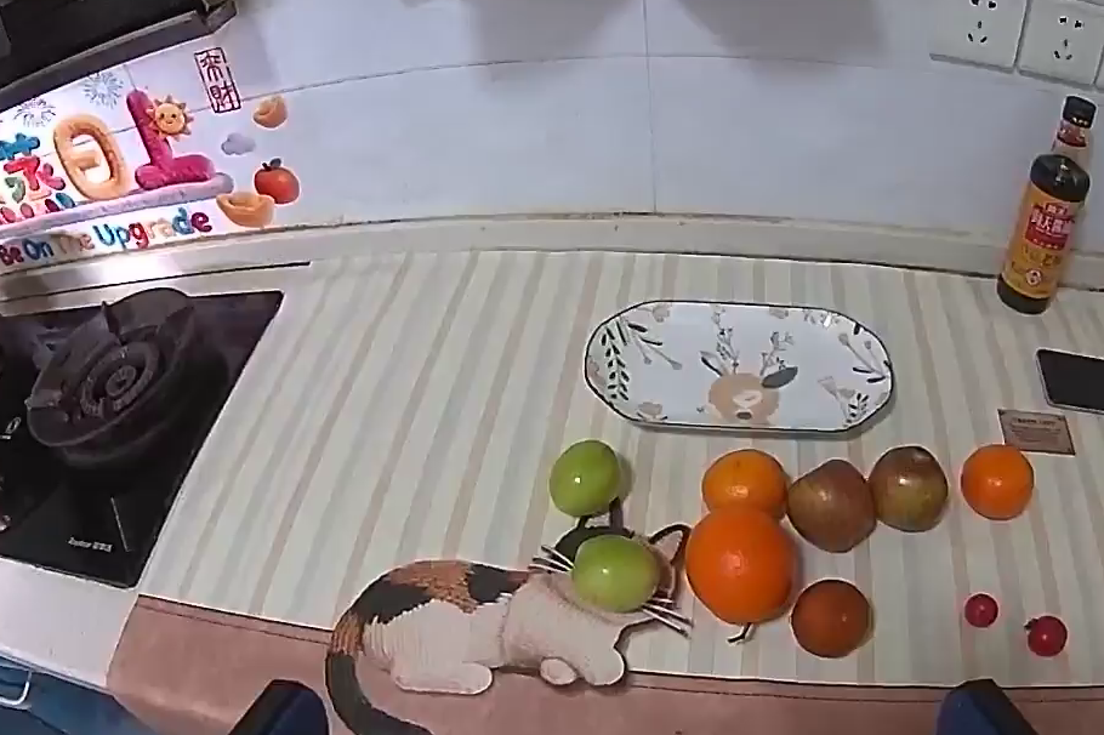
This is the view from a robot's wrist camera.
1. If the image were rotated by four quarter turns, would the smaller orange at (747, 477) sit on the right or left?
right
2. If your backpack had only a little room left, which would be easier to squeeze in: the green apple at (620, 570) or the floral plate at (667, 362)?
the green apple
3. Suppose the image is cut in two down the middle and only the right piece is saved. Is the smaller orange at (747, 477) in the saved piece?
yes
